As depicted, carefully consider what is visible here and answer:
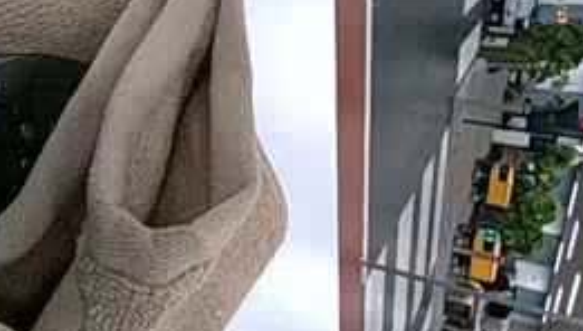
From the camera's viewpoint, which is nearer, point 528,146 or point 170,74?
point 170,74

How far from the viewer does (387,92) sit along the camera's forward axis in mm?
3585

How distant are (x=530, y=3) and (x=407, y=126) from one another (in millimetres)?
5383

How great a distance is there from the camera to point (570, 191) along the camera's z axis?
8.641m

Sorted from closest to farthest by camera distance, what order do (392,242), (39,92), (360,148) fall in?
1. (39,92)
2. (360,148)
3. (392,242)

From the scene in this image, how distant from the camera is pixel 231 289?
27.4cm

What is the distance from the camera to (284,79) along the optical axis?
383 millimetres

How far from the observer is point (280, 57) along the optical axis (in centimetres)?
36.8

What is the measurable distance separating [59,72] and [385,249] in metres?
4.235

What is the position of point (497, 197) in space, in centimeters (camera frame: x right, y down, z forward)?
(357.7, 56.0, 834.5)

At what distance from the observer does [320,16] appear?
0.412 m

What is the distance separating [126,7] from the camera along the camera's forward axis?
21.6cm

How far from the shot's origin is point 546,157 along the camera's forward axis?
7815 millimetres

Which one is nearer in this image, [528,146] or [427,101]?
[427,101]

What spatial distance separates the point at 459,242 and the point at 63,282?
26.480 ft

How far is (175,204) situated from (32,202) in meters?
0.051

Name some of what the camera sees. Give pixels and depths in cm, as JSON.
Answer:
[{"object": "towel", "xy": [150, 173], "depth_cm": 19.0}]

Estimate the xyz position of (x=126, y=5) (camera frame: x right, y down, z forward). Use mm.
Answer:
(-74, -72, 216)
